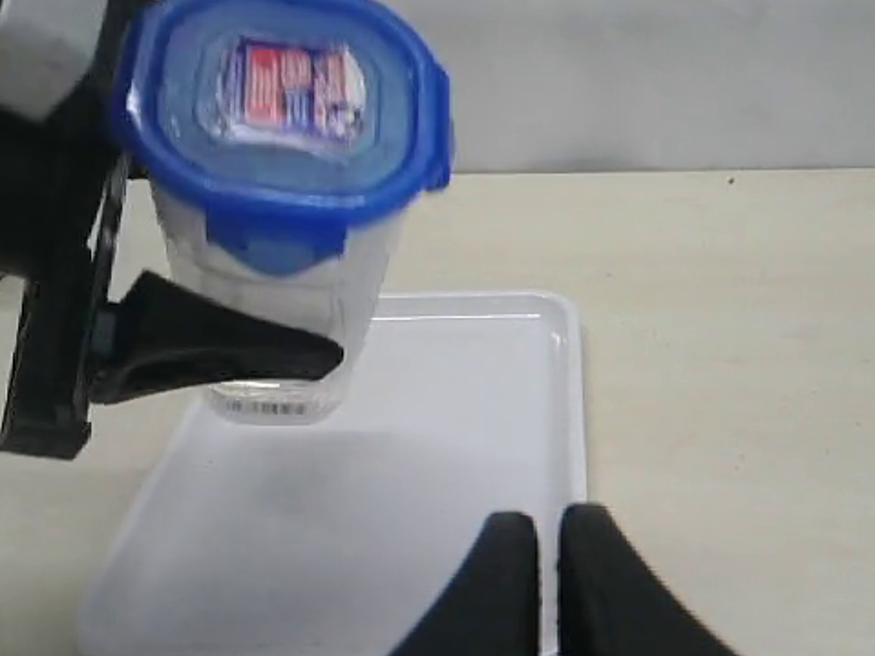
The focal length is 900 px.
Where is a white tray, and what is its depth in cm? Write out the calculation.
Location: (280, 550)
Edge pixels: (140, 492), (585, 478)
Size in pixels = √((585 - 140)² + (492 - 478)²) = 445 px
True size ≈ 19.9 cm
Distance from the camera = focal length × true size / size in pixels = 900 × 19.9 / 445 = 40.2 cm
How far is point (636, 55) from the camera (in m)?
0.63
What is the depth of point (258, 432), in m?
0.45
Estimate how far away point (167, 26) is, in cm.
21.1
